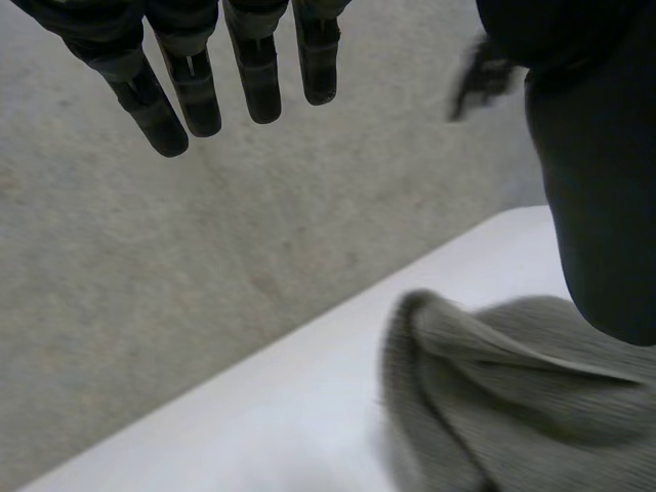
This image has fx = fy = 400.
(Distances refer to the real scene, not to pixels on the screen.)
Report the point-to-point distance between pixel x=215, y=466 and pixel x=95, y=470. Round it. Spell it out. Twenty-two centimetres.
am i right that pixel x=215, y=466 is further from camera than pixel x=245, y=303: Nope.
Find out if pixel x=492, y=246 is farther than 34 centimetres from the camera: Yep.
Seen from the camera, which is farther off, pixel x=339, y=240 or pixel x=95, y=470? Pixel x=339, y=240.
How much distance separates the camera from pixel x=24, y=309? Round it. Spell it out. Fifty-eight centimetres.
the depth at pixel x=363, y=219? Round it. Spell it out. Eighty-two centimetres.
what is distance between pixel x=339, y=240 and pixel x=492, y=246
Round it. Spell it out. Twenty-nine centimetres.
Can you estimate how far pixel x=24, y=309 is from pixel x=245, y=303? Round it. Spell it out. Thirty-two centimetres.
